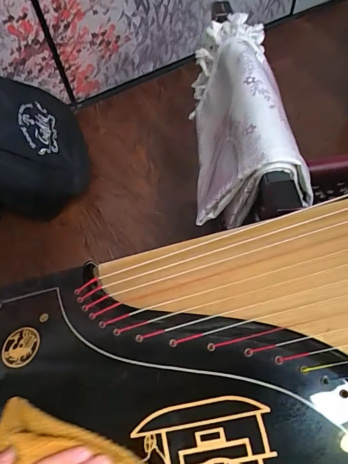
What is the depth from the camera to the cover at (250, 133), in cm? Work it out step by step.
Edge pixels: (246, 14), (302, 206)
True span across the view ≈ 30.4 cm
Apparent span = √((302 − 246)² + (206 − 14)²) = 200 px
Focal length ≈ 360 px
Depth = focal length × true span / apparent span = 360 × 30.4 / 200 = 54.7 cm
